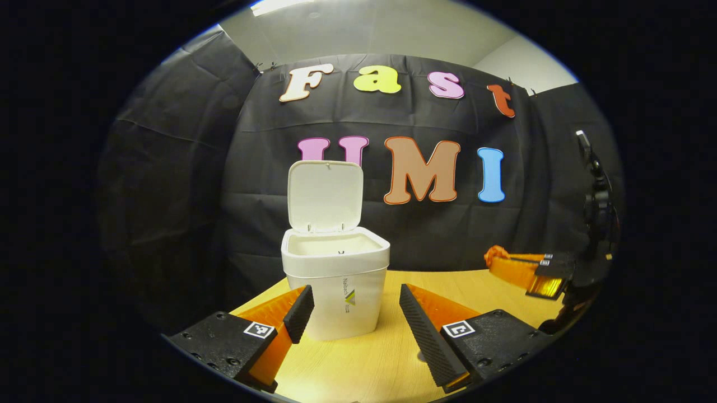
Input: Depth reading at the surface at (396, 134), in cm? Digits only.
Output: 65.6
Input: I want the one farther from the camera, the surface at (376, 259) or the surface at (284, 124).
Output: surface at (284, 124)
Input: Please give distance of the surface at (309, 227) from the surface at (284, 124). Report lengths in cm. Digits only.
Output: 62.2
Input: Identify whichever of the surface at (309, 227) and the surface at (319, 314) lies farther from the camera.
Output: surface at (309, 227)
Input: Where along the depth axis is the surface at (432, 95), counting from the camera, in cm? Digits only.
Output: 61.7
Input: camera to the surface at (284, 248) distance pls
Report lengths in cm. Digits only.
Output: 27.7
